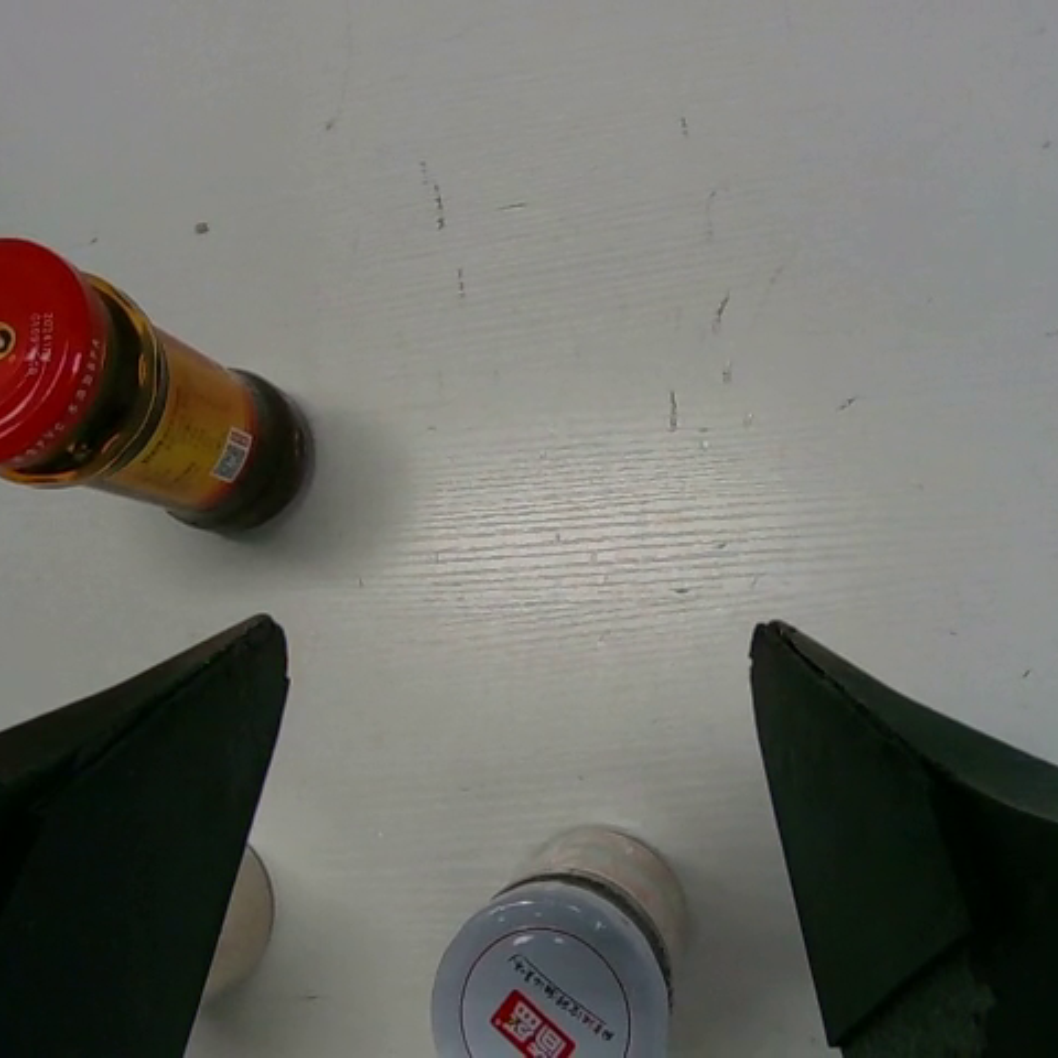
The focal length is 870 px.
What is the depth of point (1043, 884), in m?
0.062
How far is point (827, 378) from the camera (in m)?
0.320
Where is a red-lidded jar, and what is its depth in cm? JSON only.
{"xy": [27, 369], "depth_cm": 22.9}
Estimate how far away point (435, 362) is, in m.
0.352
